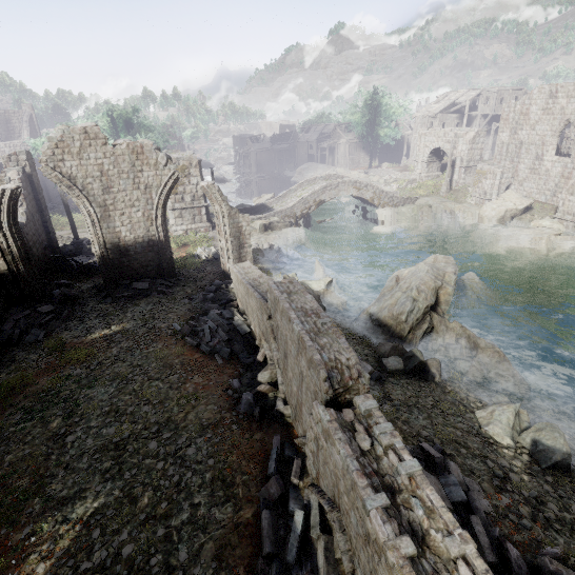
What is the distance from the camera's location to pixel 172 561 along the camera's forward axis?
19.4 feet

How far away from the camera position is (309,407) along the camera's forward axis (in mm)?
6951

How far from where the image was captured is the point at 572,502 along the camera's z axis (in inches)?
287

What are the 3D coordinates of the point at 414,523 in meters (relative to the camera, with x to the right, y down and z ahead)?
(1.45, 2.68, 3.96)

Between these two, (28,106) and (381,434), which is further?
(28,106)

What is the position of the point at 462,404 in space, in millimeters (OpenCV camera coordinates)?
(5340, 3548, 10347)

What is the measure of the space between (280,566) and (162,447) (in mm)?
3853

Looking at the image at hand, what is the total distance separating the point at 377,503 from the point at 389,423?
1255mm

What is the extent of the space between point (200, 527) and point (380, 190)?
113 feet

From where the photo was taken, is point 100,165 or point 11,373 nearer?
point 11,373

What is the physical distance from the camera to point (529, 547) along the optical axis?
5989mm

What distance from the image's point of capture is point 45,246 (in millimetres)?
21789

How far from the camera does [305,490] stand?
21.2 ft

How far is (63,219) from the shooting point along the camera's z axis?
32.6m

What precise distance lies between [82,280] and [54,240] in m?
7.38

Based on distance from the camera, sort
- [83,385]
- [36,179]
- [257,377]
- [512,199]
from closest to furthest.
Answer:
[257,377], [83,385], [36,179], [512,199]

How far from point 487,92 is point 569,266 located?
111ft

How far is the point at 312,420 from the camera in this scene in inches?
229

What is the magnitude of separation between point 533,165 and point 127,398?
36.9 meters

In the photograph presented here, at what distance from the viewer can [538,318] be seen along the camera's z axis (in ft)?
58.7

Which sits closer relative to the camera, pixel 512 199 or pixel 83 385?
pixel 83 385

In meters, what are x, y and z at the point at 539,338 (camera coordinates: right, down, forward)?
(12.31, 2.46, 16.35)

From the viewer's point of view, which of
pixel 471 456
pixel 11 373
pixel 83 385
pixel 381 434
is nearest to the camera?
pixel 381 434
